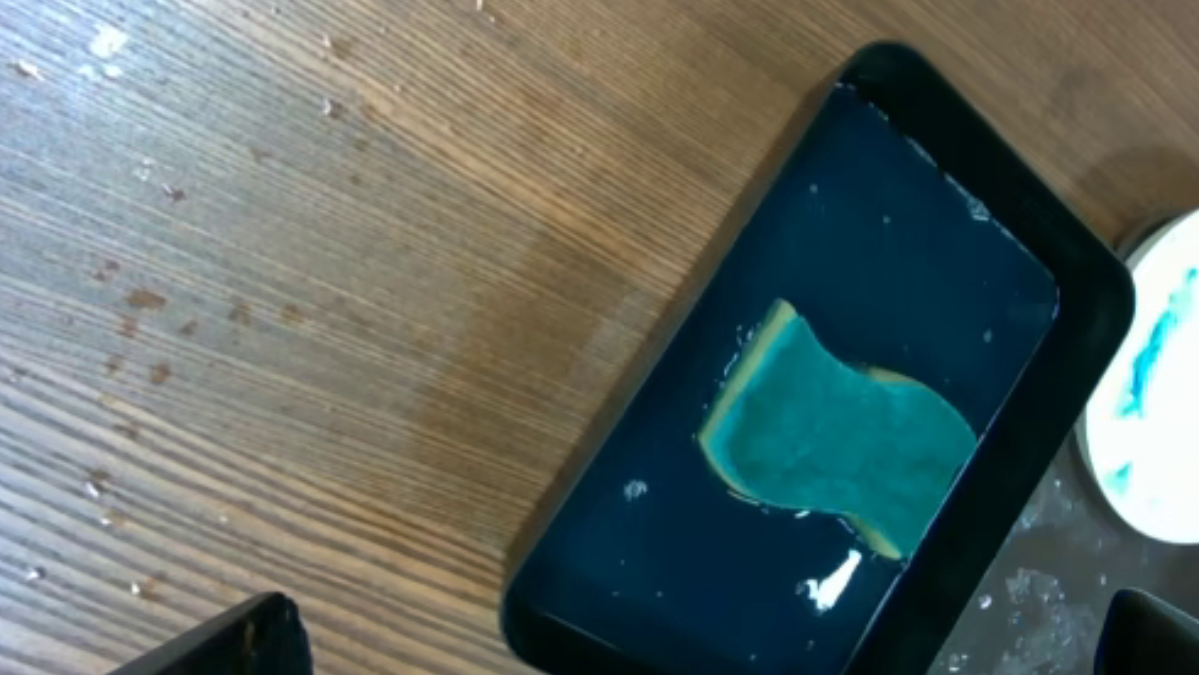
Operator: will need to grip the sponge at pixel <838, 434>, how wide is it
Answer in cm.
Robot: 6.7
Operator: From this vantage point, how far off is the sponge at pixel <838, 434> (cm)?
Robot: 32.3
